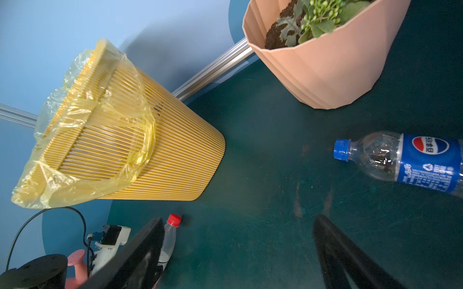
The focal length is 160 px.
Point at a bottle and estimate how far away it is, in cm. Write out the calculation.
Position in the image: (418, 160)
Edge pixels: (397, 182), (402, 134)
Span in the image = √((402 - 397)² + (182 - 134)²) = 48 px
Actual span ≈ 5.5 cm
Depth = focal length · actual span / span in the image = 160 · 5.5 / 48 = 18.3 cm
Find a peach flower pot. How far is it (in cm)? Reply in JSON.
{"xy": [328, 70], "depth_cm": 20.2}
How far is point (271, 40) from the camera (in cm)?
28.8
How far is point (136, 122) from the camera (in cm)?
23.9
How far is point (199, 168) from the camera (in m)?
0.379
